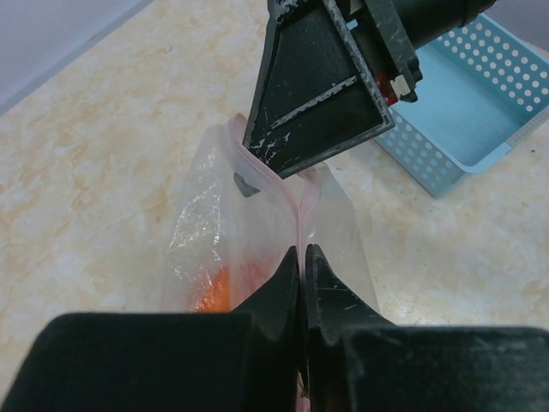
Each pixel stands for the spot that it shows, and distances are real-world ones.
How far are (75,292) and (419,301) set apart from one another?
1.197 ft

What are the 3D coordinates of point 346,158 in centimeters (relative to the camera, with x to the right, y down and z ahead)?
(9.2, -6.1, 46.8)

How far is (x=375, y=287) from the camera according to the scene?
0.396m

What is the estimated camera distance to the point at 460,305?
0.384 meters

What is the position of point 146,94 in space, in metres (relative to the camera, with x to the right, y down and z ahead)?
(-0.172, -0.150, 0.515)

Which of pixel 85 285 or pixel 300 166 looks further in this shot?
pixel 85 285

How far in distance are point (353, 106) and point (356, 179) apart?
1.000 feet

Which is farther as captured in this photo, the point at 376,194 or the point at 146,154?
the point at 146,154

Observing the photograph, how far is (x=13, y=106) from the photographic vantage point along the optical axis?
51.3 cm

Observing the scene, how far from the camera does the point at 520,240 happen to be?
0.413 m

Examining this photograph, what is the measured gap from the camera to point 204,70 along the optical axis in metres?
0.533

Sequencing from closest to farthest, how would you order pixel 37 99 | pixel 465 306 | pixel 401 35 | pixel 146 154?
pixel 401 35 < pixel 465 306 < pixel 146 154 < pixel 37 99

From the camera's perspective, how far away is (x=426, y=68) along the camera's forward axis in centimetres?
52.6

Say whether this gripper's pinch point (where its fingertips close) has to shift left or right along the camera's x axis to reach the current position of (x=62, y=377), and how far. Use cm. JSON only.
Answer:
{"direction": "left", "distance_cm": 3.0}

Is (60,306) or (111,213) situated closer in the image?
(60,306)

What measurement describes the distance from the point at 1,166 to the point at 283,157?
1.461 ft

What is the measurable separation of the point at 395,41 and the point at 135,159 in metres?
0.383

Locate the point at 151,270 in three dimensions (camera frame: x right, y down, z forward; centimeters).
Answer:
(-13.1, 7.0, 41.1)

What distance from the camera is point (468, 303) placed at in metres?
0.385

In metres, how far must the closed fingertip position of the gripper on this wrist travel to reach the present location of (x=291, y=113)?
0.065

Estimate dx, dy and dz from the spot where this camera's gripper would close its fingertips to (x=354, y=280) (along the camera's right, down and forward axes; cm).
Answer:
(7.4, 6.1, 24.5)

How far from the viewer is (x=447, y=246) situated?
0.413 m

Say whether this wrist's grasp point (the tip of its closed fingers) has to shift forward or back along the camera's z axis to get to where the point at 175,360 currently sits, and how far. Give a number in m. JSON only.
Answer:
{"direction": "back", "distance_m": 0.117}

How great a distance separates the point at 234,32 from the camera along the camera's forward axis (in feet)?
1.856

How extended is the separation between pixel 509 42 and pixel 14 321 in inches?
25.73

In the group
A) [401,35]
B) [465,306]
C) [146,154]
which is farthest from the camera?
[146,154]

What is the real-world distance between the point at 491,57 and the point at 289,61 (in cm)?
44.8
